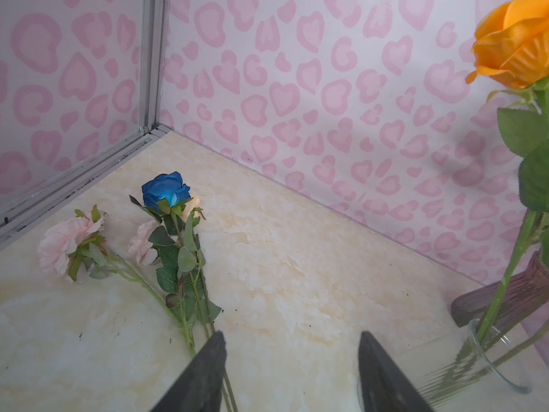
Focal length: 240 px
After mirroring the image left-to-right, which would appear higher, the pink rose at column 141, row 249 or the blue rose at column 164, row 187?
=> the blue rose
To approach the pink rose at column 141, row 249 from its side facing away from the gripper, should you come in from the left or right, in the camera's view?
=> left
